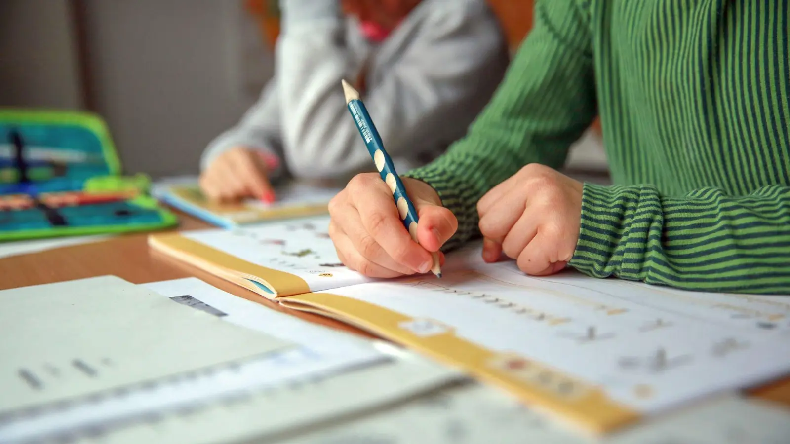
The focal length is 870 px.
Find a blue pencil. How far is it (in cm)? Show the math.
Location: (384, 165)
Edges: (343, 81), (439, 276)
Apparent size = sqrt((439 - 343)^2 + (276 - 81)^2) = 217 px
Physical size: about 14.5 cm
Distance from the camera = focal length * physical size / apparent size = 870 * 14.5 / 217 = 58.1 cm
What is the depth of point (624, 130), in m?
0.767
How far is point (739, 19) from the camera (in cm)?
60.5
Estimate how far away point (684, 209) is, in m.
0.558
